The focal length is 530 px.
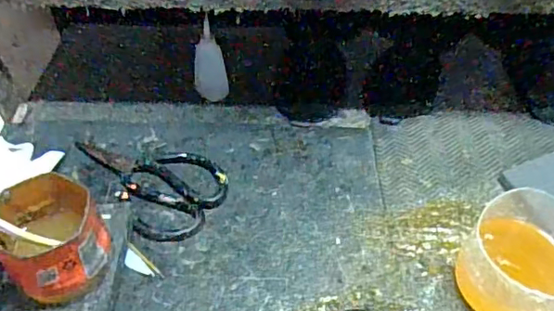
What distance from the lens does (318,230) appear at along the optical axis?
1.680 feet

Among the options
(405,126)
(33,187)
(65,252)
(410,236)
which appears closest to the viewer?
(65,252)

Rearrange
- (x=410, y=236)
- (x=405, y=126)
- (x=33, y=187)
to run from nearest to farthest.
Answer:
(x=33, y=187) < (x=410, y=236) < (x=405, y=126)

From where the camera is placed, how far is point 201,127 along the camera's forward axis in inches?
23.95

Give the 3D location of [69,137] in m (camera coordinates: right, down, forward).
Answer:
(-0.230, -0.020, 0.590)

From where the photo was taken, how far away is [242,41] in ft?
2.01

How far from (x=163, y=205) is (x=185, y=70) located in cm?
18.0

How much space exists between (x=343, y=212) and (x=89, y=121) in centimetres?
31.4

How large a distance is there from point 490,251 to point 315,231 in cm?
15.6

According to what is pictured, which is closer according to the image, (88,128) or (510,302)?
(510,302)

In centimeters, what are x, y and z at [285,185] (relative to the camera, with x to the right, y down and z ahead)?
(0.9, 3.0, 54.7)

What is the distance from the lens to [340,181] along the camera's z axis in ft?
1.80

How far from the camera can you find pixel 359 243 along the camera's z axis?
49.9 cm

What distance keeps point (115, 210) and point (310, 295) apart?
0.663 feet

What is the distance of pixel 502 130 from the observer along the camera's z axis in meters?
0.58

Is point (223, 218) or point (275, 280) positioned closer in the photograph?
point (275, 280)

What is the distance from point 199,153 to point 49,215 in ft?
0.56

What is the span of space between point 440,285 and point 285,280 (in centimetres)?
13.5

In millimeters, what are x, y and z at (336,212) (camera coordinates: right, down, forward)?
(59, 56, 526)

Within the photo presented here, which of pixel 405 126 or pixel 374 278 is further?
pixel 405 126

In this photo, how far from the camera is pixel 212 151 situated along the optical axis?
579 millimetres

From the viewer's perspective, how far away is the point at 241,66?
622mm

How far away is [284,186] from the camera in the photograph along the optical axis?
546 mm
